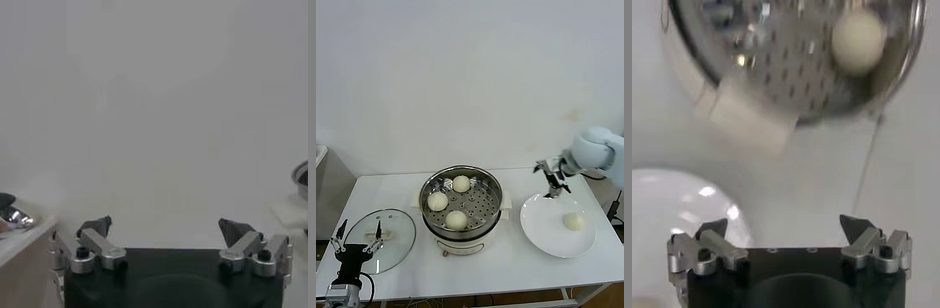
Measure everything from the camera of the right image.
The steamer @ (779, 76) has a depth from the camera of 32.0 cm.
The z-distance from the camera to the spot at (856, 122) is 57.3 cm.
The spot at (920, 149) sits 66.3 cm from the camera.
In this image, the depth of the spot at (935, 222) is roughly 69.3 cm.
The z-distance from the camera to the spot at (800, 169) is 51.0 cm.
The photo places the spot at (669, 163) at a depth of 40.0 cm.
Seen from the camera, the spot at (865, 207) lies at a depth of 58.3 cm.
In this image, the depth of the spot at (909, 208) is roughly 64.9 cm.
